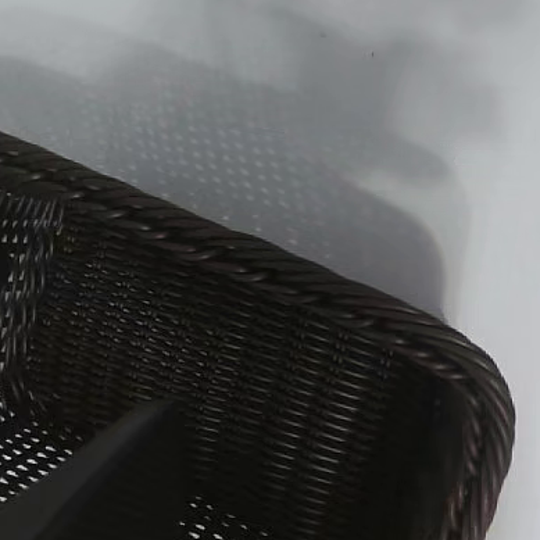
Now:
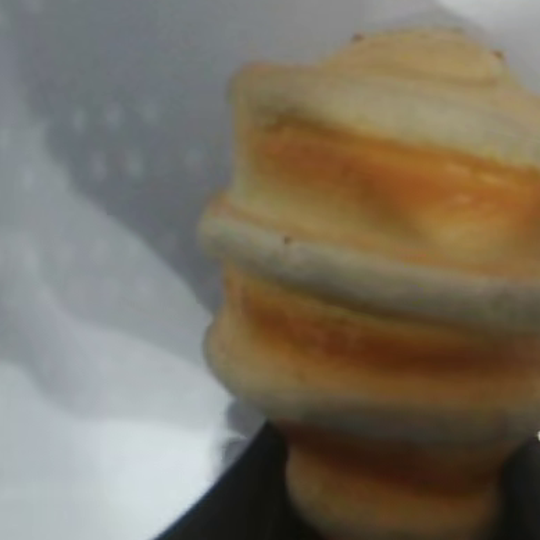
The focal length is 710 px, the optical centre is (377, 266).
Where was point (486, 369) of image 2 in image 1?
out of view
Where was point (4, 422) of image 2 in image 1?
[537, 520]
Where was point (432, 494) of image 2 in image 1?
out of view
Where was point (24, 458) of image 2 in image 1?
out of view
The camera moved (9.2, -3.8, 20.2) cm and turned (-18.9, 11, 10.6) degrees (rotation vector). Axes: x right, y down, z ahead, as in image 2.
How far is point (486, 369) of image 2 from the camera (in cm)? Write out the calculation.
Same point in image 1: out of view, so can't triangulate
Depth by eye ≈ 8.5 cm
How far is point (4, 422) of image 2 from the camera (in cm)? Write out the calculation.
Same point in image 1: (537, 520)
Lens distortion: small
With the camera's turn undone = (537, 520) rotated by (18.9, -11, -10.6) degrees = (412, 255)
Disparity in x = 412 - 4 = 408 px
Pixels from centre = 412 - 377 = 35 px
Depth = (focal length * move right - pixels from centre * move ahead) / disparity = (710 * 9.2 - 35 * 20.2) / 408 = (6532 - 707) / 408 = 5825 / 408 = 14.3 cm
